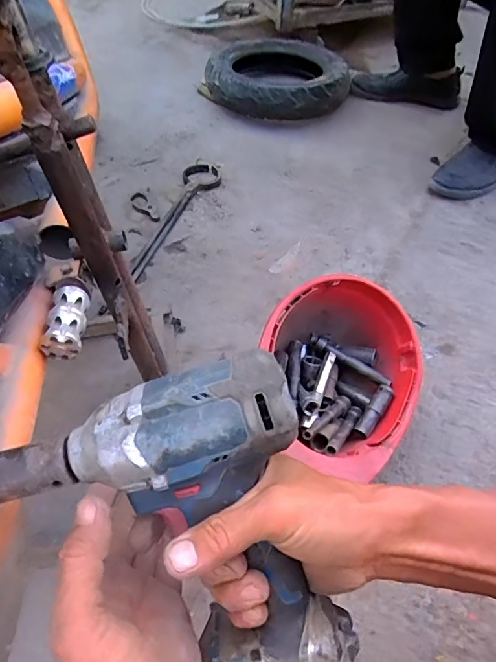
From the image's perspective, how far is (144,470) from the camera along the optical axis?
0.247 meters

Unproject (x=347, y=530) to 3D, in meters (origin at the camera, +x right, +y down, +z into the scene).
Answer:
(0.054, 0.109, 0.252)

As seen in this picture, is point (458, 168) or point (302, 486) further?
point (458, 168)

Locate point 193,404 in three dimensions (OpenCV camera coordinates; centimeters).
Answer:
(-2.9, 3.9, 24.5)

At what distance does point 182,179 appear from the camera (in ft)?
3.228

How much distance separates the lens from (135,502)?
26.7 cm

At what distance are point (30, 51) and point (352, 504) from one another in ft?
1.233

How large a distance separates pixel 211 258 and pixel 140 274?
13.3 cm

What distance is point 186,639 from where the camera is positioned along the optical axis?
10.85 inches

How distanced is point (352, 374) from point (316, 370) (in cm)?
5.5

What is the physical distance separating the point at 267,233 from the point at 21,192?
1.629ft

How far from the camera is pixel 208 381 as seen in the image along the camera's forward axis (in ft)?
0.824

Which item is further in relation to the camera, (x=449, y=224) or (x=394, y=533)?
(x=449, y=224)

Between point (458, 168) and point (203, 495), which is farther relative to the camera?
point (458, 168)

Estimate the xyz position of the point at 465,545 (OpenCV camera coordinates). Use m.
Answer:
(0.130, 0.128, 0.274)

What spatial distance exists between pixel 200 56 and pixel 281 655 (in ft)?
4.409

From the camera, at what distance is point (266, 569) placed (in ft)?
0.878

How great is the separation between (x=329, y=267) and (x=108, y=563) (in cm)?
67.3

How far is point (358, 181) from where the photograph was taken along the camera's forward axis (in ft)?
3.251

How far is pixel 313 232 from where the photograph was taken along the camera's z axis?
0.903m

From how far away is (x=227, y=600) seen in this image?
0.264m

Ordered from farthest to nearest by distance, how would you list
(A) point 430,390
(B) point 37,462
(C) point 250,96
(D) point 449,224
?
(C) point 250,96 → (D) point 449,224 → (A) point 430,390 → (B) point 37,462

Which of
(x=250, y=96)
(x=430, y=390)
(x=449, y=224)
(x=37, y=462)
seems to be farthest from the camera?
(x=250, y=96)
